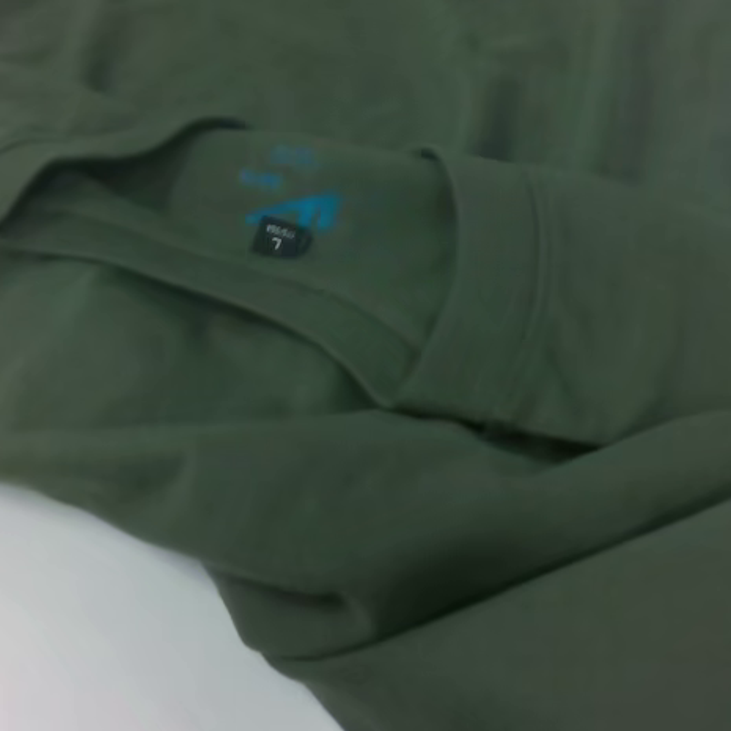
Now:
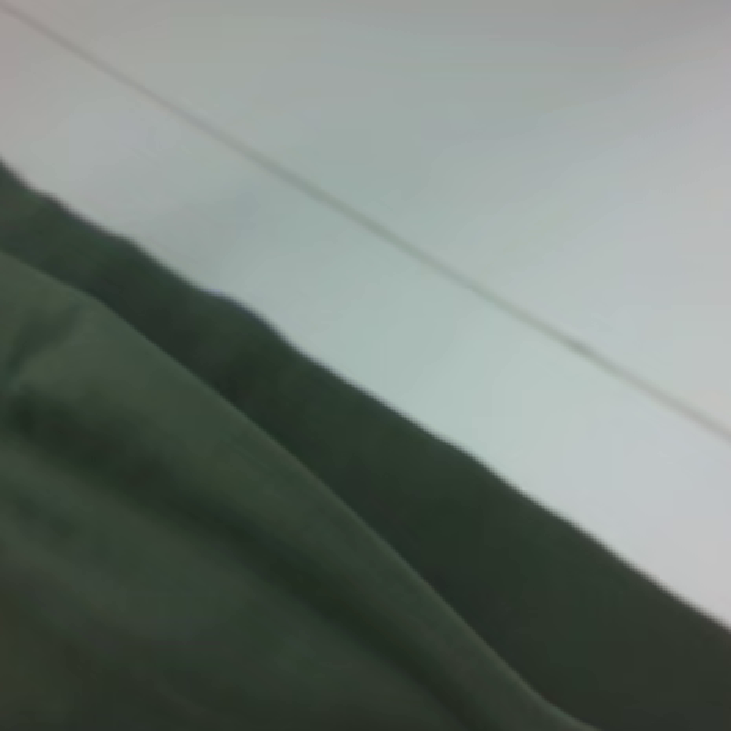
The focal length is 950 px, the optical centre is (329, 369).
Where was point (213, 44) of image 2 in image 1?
out of view
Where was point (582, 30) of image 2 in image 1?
out of view
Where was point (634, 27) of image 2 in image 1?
out of view
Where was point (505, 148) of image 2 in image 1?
out of view
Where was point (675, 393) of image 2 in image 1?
out of view
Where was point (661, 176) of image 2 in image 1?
out of view
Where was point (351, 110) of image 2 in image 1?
out of view
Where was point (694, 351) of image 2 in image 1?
out of view
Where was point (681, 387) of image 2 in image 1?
out of view
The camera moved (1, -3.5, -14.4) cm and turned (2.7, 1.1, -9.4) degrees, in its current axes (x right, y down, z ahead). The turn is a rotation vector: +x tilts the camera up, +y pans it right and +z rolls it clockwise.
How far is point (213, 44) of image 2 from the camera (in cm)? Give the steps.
In image 1: out of view, so can't triangulate
Depth ≈ 67.1 cm
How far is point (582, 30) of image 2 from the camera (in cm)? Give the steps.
In image 1: out of view, so can't triangulate
Depth ≈ 65.4 cm
